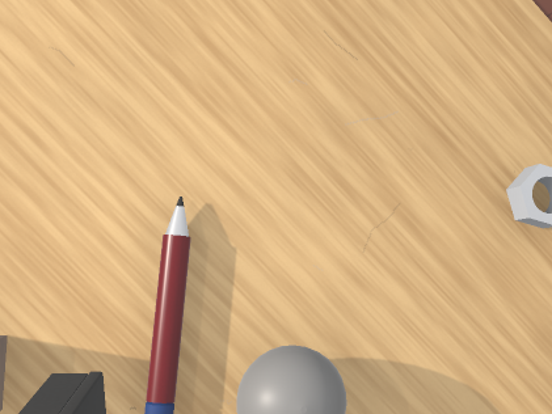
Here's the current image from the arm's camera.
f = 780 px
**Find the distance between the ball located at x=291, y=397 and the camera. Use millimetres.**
about 286 millimetres

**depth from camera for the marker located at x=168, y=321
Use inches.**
about 12.2 inches

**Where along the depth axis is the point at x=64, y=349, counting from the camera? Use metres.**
about 0.314 metres

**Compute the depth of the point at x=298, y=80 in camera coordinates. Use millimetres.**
about 342 millimetres

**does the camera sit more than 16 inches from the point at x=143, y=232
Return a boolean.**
false

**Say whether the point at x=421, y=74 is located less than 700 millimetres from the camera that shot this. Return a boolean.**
true

